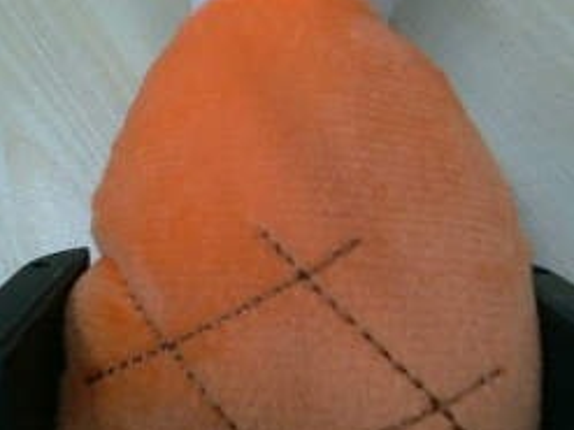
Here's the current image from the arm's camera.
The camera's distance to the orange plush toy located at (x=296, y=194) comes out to 6.2 centimeters.
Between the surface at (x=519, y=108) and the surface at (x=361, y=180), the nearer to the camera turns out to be the surface at (x=361, y=180).
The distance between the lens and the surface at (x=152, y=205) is 6.9 centimeters.
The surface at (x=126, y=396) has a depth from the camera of 6.2 centimeters.
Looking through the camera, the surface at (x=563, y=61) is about 12.3 centimeters away.
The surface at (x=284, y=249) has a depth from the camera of 6.1 centimeters.
